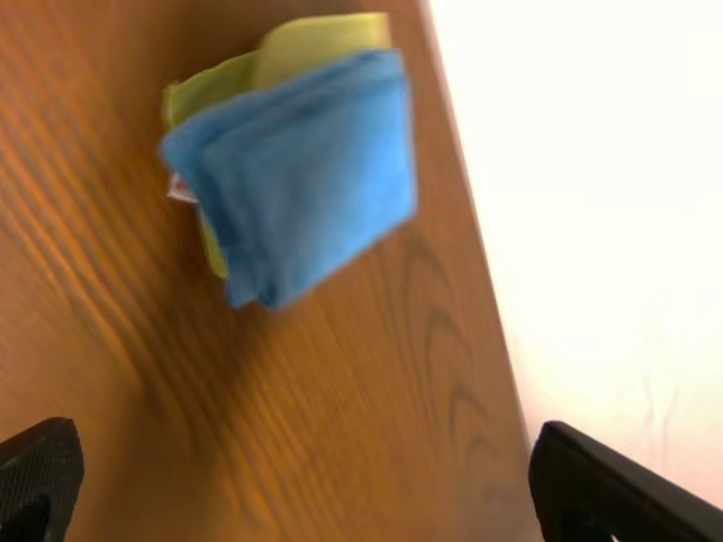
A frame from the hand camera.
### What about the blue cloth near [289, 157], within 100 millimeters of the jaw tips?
No

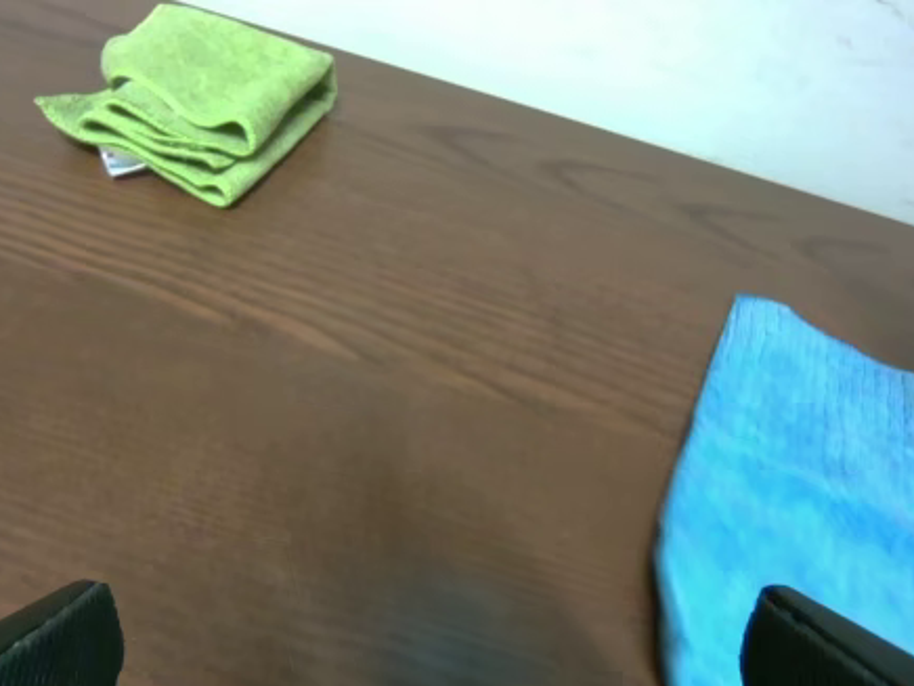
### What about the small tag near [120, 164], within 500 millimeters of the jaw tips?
Yes

